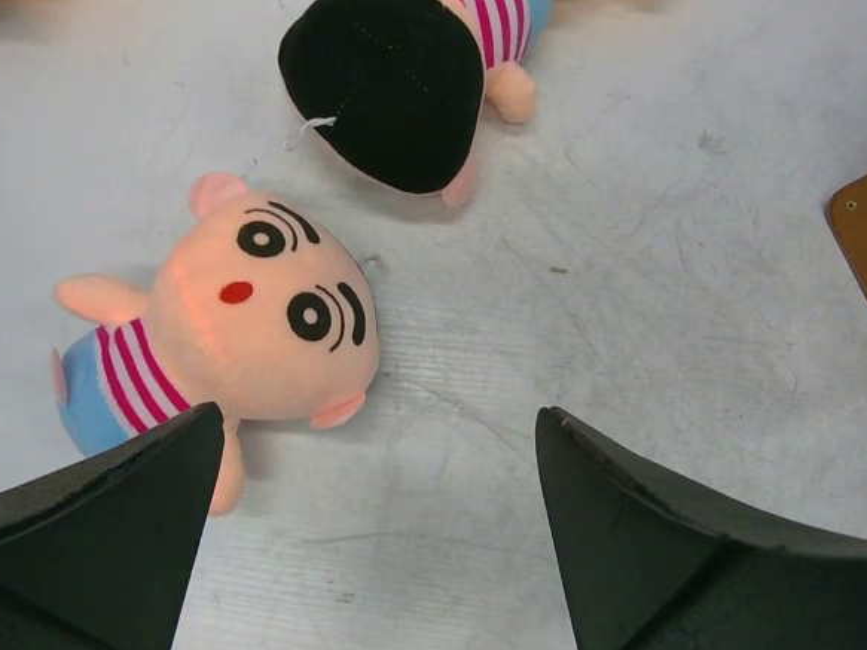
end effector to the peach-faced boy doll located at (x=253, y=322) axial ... 8.8 cm
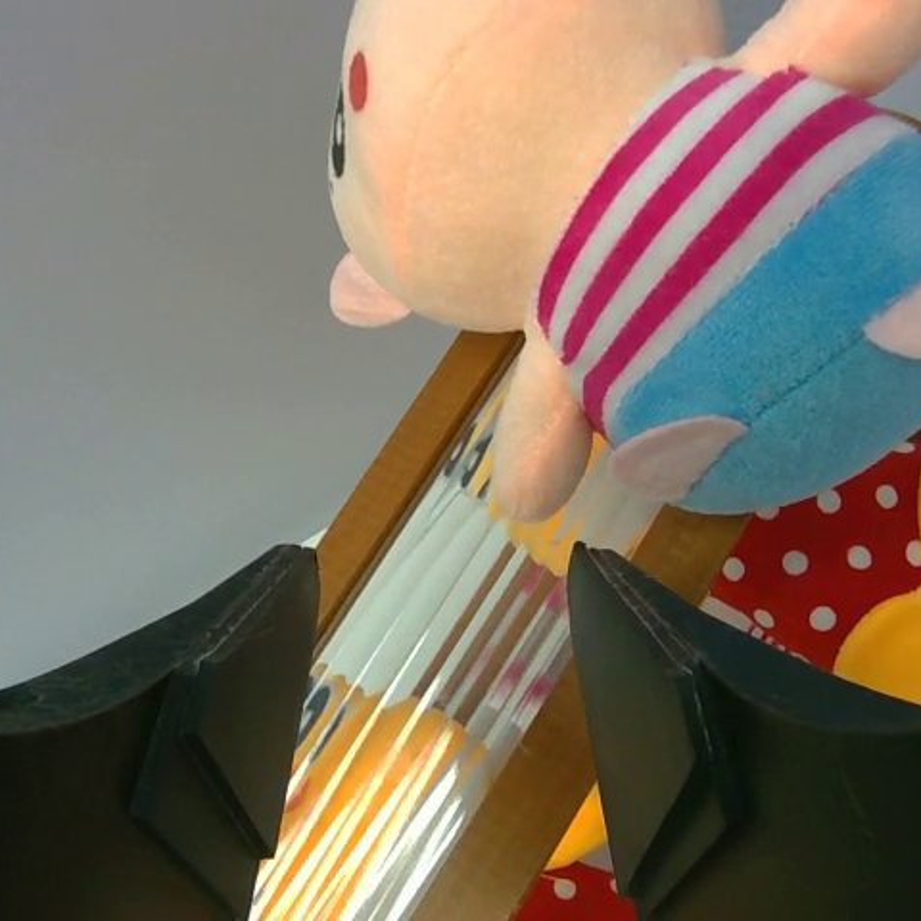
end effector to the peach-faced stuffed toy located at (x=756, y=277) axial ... 3.5 cm
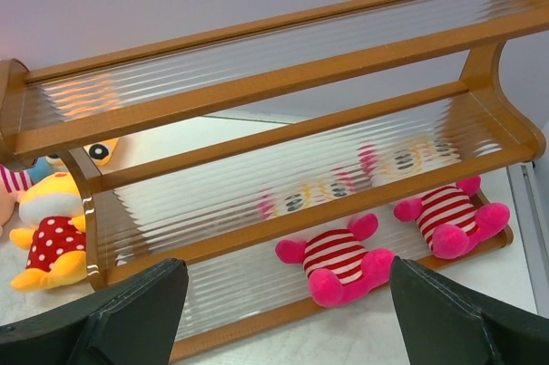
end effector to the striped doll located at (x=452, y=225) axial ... 18.1 cm
